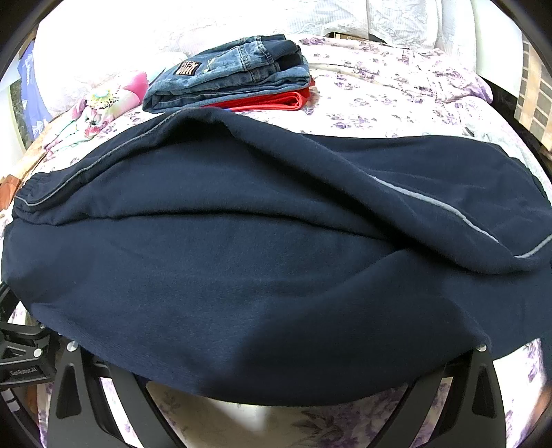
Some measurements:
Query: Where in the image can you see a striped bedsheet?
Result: Striped bedsheet not visible
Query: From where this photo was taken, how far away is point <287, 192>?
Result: 5.0 inches
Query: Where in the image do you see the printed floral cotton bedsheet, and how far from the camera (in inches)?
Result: <397, 97>, 12.1 inches
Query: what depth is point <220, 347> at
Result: 2.9 inches
